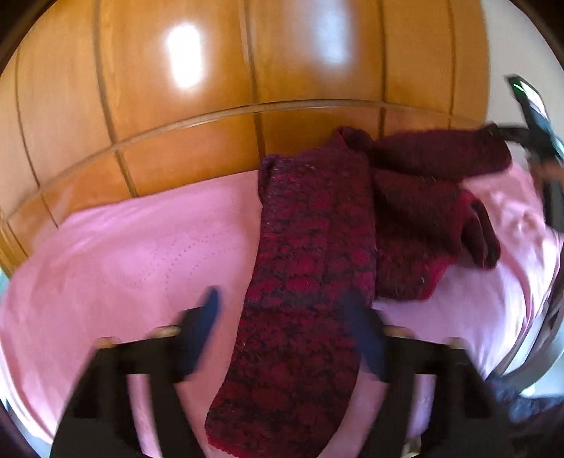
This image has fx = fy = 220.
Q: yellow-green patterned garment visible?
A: No.
Q: Camera distance of the pink bed cover seen at [123, 254]? Report lengths in metres.
A: Roughly 0.269 m from the viewpoint.
